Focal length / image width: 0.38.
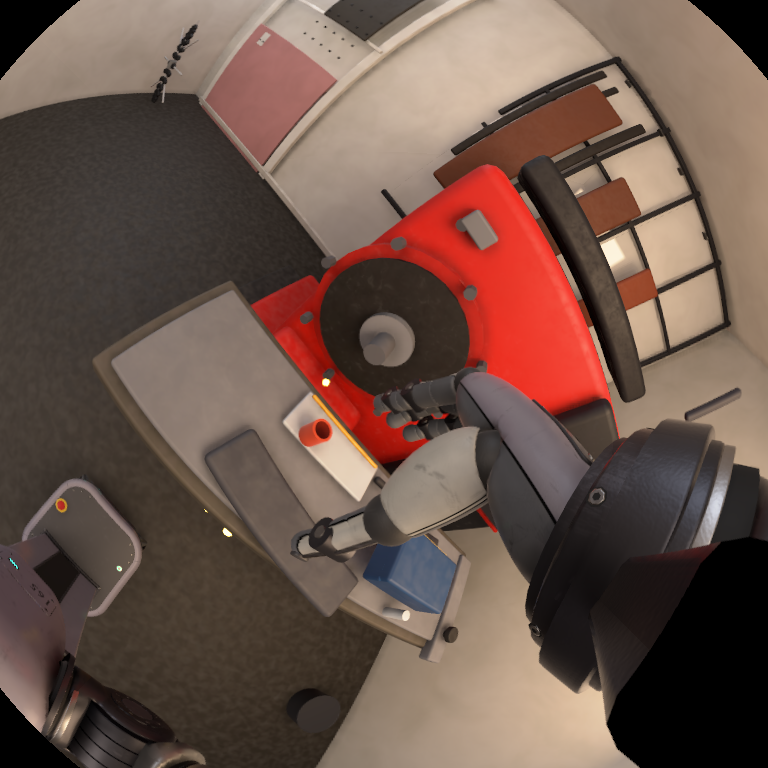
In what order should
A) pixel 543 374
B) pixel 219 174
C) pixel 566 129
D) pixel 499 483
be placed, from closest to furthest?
pixel 499 483
pixel 543 374
pixel 566 129
pixel 219 174

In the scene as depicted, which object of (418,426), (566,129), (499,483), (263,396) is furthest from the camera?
(566,129)

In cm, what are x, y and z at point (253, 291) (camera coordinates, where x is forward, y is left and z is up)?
(157.1, 77.1, 54.7)

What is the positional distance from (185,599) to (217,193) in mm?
2610

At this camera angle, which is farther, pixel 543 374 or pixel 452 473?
pixel 543 374

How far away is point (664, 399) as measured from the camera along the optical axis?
58.66 inches

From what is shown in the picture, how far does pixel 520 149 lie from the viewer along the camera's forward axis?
4.134ft

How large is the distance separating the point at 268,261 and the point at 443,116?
1.683 m

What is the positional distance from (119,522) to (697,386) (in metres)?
3.318

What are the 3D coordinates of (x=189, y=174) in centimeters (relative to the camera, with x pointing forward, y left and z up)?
(152.7, 151.0, 162.6)

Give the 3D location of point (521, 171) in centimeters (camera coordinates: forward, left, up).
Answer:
(83.7, -52.5, 81.2)

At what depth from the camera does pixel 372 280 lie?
2.780 feet

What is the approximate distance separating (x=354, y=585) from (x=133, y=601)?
42.22 inches

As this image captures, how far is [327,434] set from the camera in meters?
0.650

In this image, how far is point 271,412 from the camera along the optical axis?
24.69 inches

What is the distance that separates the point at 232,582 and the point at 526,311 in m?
1.629

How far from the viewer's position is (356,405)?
4.126 ft

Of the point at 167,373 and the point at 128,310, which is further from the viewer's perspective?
the point at 128,310

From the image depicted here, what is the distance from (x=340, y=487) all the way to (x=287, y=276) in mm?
1583

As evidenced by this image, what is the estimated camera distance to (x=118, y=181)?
1054 mm

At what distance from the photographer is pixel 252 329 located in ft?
2.159

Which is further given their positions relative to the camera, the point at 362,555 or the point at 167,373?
the point at 362,555

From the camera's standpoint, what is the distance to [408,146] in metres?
1.691
